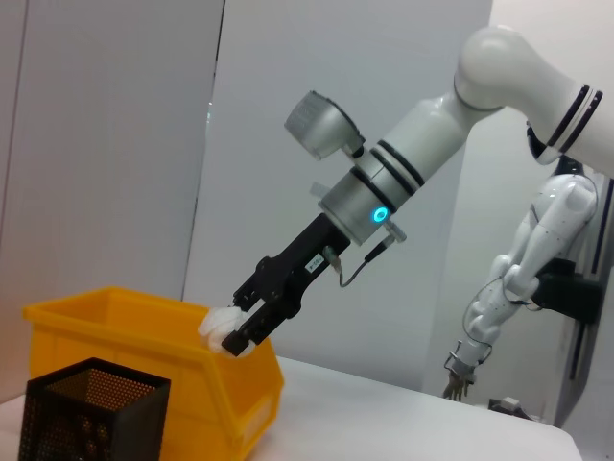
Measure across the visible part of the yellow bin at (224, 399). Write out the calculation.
Real size ≈ 24.4 cm
Edges: (34, 305), (267, 427)
Size in the image = √((267 - 34)² + (427 - 305)²) = 263 px
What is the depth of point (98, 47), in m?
0.643
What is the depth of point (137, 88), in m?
0.728
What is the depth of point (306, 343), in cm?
92.4
